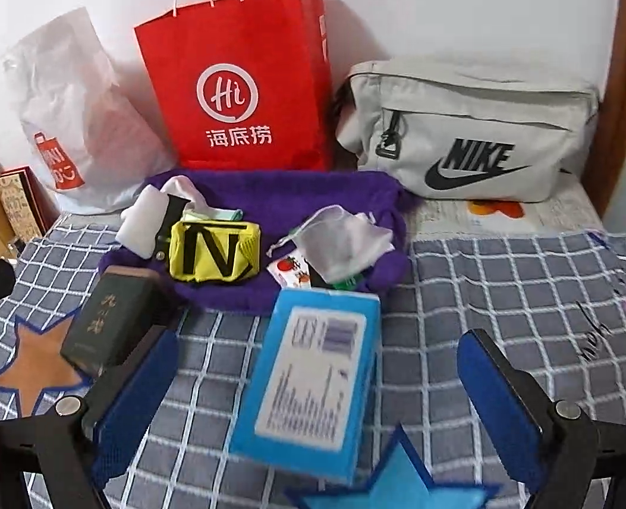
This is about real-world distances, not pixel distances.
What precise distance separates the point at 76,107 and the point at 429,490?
57.7cm

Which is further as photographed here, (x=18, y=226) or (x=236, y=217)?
(x=18, y=226)

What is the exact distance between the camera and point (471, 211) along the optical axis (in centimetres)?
45.7

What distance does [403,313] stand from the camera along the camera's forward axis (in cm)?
36.3

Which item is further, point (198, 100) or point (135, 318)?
point (198, 100)

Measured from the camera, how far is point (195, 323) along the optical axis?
1.255 ft

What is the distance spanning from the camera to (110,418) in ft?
0.23

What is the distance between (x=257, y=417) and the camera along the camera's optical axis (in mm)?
250

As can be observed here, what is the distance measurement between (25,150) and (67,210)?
0.35m

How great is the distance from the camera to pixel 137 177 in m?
0.50

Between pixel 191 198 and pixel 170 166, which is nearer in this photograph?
pixel 191 198

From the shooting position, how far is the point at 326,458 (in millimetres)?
224

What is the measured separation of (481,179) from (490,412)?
0.41m

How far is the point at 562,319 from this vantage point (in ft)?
1.05

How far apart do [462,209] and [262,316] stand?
297mm

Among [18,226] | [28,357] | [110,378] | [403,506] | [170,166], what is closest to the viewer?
[110,378]

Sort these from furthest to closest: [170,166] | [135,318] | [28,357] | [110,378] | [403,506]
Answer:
[170,166], [28,357], [135,318], [403,506], [110,378]

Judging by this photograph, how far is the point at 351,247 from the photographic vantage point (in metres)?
0.41

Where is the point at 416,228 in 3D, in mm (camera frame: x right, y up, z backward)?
(130, 32, -448)

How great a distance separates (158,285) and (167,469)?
18.7cm

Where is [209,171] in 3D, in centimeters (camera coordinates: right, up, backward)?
(-15.5, 12.3, -52.3)

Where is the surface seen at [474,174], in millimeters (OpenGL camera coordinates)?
(208, 100, -429)

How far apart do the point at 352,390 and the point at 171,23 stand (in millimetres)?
453
